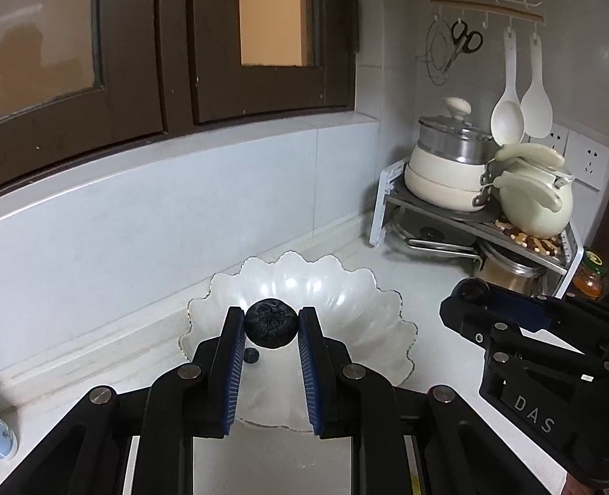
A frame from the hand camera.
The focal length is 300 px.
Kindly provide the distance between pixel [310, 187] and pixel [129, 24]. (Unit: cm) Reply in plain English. About 37.0 centimetres, straight-line.
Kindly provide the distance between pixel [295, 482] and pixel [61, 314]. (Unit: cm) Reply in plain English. About 33.0 centimetres, straight-line.
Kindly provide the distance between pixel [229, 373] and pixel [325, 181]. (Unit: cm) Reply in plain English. About 46.0 centimetres, straight-line.
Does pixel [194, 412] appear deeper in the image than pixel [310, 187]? no
